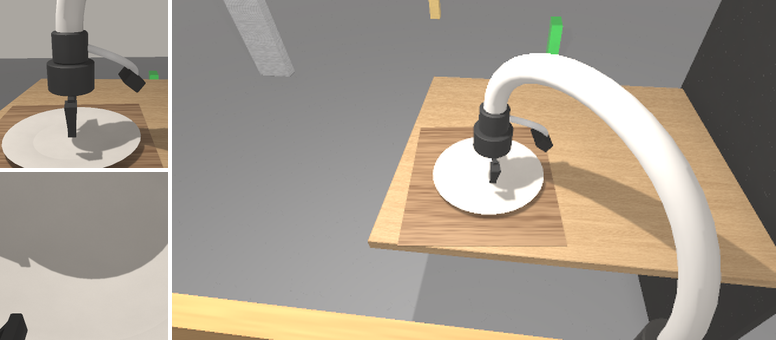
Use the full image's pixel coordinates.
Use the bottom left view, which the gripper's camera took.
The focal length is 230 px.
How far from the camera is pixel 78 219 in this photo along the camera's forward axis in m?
0.127

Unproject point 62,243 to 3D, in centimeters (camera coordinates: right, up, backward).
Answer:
(-1.2, 0.7, -13.8)

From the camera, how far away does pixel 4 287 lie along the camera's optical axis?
16.5 centimetres

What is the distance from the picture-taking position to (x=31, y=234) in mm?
136

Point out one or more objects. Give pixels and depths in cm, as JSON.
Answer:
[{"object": "plate", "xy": [107, 251], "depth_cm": 13.8}]

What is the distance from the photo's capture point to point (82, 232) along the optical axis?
0.132 meters

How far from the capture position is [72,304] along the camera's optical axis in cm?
17.0

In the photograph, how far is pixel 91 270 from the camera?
148mm

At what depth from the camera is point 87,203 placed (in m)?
0.121

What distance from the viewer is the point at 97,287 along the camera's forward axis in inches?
6.18
